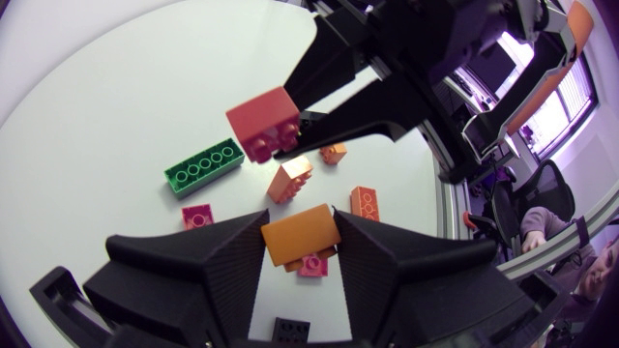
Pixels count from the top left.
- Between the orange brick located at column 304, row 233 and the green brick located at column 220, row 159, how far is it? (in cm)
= 18.8
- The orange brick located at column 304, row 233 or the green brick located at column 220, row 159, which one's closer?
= orange brick
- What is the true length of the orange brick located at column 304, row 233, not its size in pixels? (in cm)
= 3.1
